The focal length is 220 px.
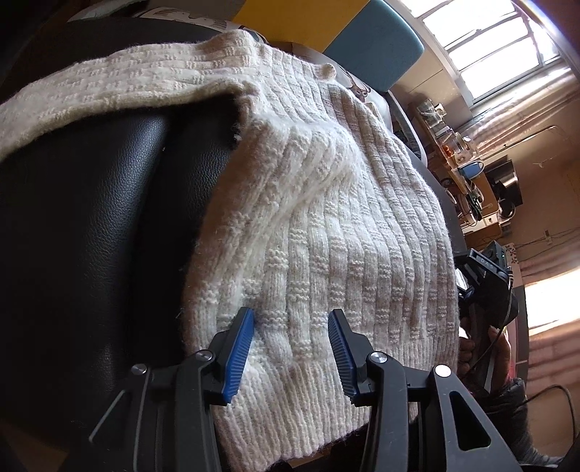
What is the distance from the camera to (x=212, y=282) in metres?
0.11

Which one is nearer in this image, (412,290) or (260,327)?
(260,327)

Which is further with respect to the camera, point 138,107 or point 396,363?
point 138,107

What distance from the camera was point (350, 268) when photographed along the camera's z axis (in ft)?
0.51

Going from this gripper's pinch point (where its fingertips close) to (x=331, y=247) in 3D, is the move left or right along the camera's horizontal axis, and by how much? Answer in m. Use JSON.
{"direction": "right", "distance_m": 0.029}

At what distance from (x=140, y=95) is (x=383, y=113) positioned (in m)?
0.91

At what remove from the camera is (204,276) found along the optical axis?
0.11m

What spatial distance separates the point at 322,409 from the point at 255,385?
0.169 feet

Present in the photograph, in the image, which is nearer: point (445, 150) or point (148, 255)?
point (148, 255)

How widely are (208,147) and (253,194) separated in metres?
0.07

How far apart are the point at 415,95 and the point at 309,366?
1606 mm

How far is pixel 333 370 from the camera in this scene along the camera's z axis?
131 mm

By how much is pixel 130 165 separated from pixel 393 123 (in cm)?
102.4

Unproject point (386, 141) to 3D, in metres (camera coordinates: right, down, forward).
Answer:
(0.129, -0.150, 0.251)

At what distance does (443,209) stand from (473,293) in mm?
387

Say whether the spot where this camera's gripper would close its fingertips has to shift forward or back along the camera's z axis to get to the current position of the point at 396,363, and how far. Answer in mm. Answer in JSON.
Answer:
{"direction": "back", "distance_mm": 58}

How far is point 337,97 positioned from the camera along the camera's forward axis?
0.26 metres

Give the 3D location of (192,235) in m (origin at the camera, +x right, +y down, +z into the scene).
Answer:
(-0.060, -0.011, 0.129)

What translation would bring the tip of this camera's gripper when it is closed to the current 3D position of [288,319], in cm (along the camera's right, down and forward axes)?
(0.0, 0.5, 0.1)

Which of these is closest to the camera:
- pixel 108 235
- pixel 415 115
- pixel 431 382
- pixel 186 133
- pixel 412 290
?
pixel 431 382

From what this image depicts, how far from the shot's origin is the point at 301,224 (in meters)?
0.15

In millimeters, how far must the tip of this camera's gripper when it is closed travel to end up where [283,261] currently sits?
31

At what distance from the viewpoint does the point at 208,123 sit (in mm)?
147

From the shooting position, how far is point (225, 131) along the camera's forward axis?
0.15 meters

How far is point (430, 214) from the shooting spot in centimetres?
21.4

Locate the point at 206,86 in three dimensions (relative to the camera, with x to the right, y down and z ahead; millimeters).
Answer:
(-69, -139, 137)

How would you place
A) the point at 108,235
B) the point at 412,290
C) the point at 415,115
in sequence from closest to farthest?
the point at 108,235, the point at 412,290, the point at 415,115
